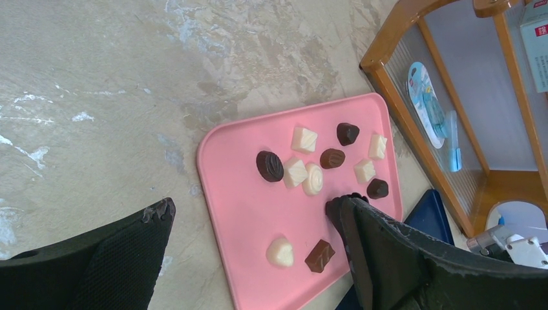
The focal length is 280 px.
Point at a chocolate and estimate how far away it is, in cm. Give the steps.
Position in the image: (322, 253)
Endpoints: (310, 269), (329, 244)
Size in the image = √((329 - 310)² + (269 - 244)²) = 31 px
Actual size ≈ 3.8 cm
Distance from the camera = focal length · actual size / size in the image = 280 · 3.8 / 31 = 34.3 cm
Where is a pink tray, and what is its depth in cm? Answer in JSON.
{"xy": [261, 211], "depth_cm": 29.5}
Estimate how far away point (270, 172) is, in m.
0.29
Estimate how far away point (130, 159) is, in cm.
22.2
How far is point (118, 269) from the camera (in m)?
0.10
